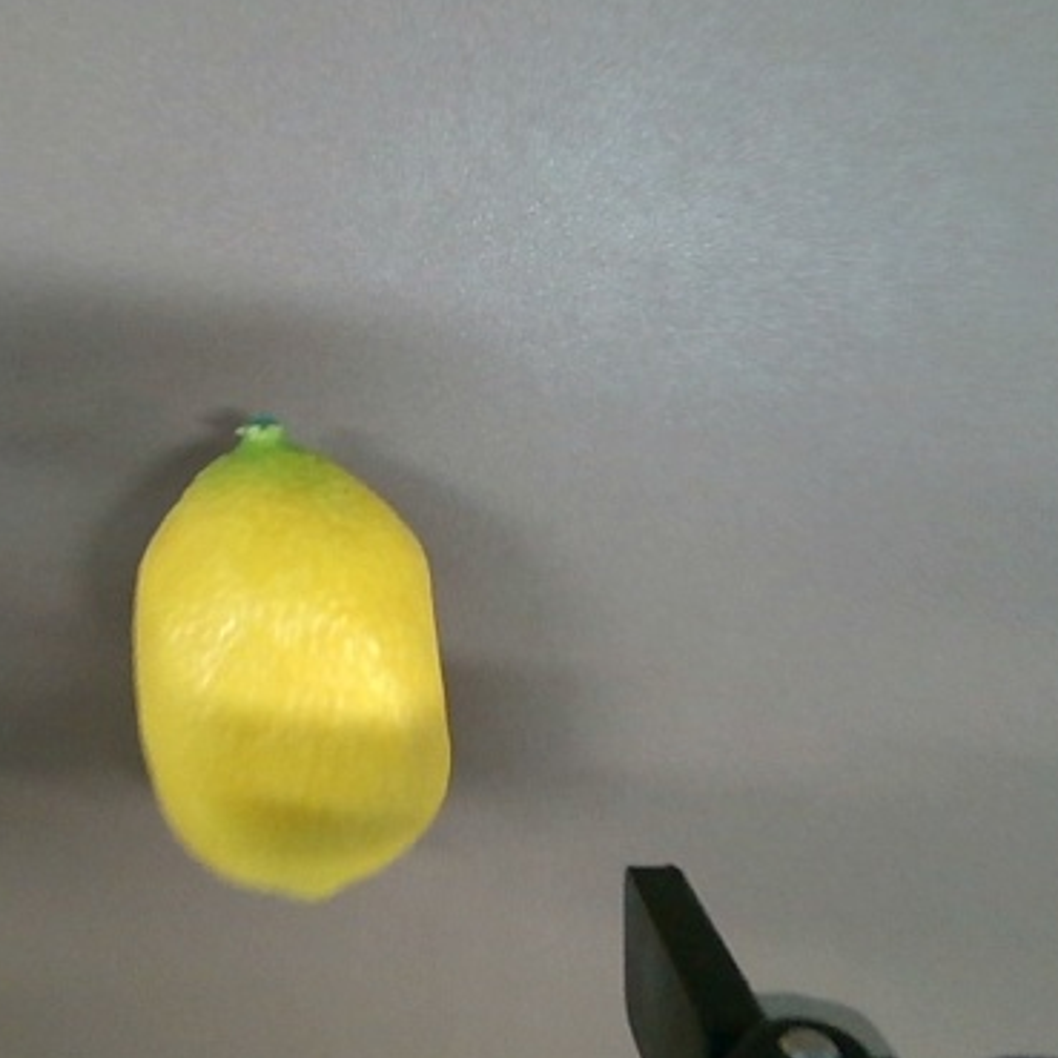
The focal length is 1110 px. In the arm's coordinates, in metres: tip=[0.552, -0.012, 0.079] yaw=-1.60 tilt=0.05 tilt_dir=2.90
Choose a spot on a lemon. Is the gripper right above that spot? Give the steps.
Lemon: pixel (291, 680)
Where the gripper would land: (309, 820)
Error right in the picture: about -0.003 m
Error up in the picture: about 0.024 m
Picture right, in the arm's axes = (cos(yaw), sin(yaw)) = (cos(-1.60), sin(-1.60)) = (-0.029, -1.000)
Picture up, in the arm's axes = (-sin(yaw), cos(yaw)) = (1.000, -0.029)
Move = error right * picture right + error up * picture up = -0.003 * (-0.029, -1.000) + 0.024 * (1.000, -0.029) = (0.024, 0.002) m
Target = tip + move = (0.552, -0.012) + (0.024, 0.002) = (0.576, -0.010) m
Length of the move = sqrt(0.024^2 + 0.002^2) = 0.024 m
Lined up (within 0.02 m)? 0.024 >= 0.02, so no
